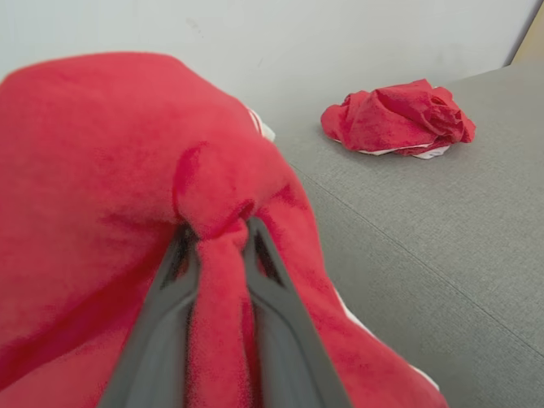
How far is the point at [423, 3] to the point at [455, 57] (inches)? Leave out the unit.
14.0
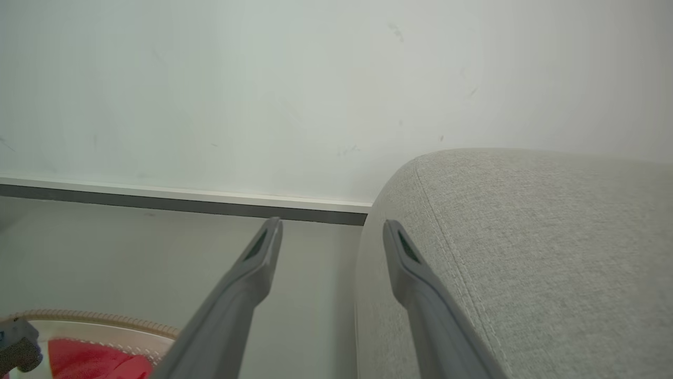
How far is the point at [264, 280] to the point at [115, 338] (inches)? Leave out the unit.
14.1
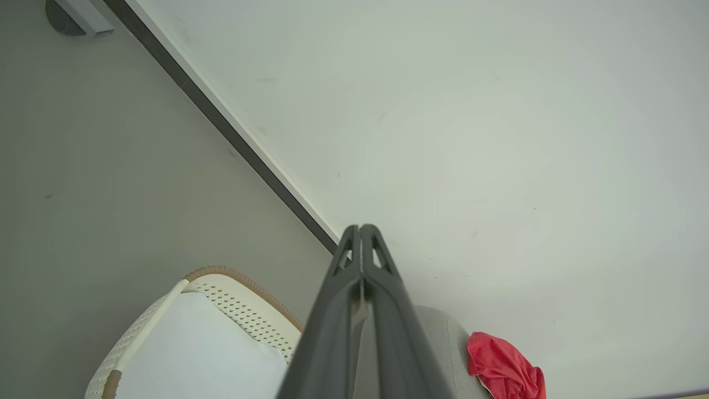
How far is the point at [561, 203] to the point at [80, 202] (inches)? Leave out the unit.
39.2
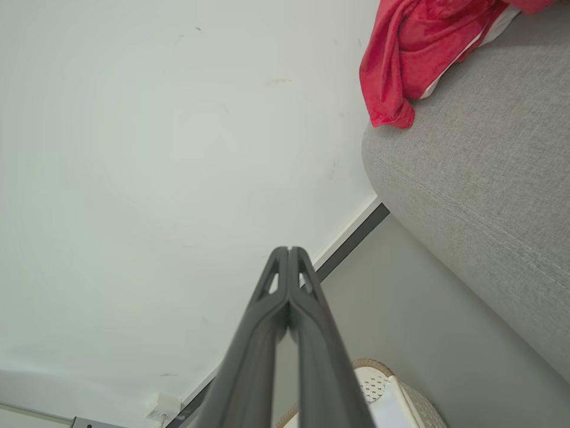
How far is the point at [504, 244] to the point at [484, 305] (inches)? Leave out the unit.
14.0
